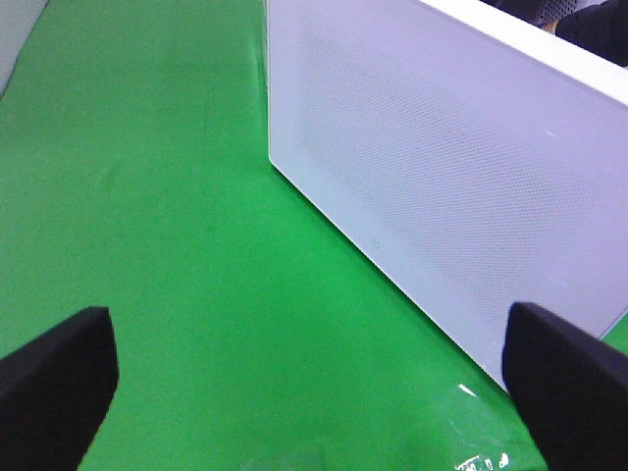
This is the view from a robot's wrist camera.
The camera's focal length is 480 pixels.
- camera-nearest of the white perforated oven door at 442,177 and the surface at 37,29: The white perforated oven door at 442,177.
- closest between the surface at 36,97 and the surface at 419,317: The surface at 419,317.
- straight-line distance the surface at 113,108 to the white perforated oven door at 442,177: 44.5 centimeters.
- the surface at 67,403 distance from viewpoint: 9.8 centimeters.
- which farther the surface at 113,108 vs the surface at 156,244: The surface at 113,108.
